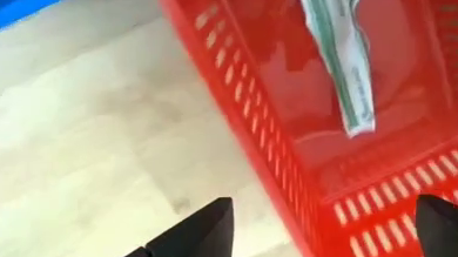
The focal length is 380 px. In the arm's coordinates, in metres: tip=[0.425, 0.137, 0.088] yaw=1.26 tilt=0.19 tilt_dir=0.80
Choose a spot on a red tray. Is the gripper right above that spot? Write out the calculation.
Red tray: pixel (261, 150)
Going straight down, the gripper lands at: (278, 109)
Offset right in the picture ≈ -0.013 m
Offset up in the picture ≈ 0.002 m
Picture right, in the arm's axes = (cos(yaw), sin(yaw)) = (cos(1.26), sin(1.26)) = (0.306, 0.952)
Picture up, in the arm's axes = (-sin(yaw), cos(yaw)) = (-0.952, 0.306)
Move = offset right * picture right + offset up * picture up = -0.013 * (0.306, 0.952) + 0.002 * (-0.952, 0.306) = (-0.006, -0.012) m
Target = tip + move = (0.425, 0.137) + (-0.006, -0.012) = (0.419, 0.125) m
Length of the move = sqrt((-0.006)^2 + (-0.012)^2) = 0.013 m
Lined up (within 0.02 m)? 0.013 < 0.02, so yes
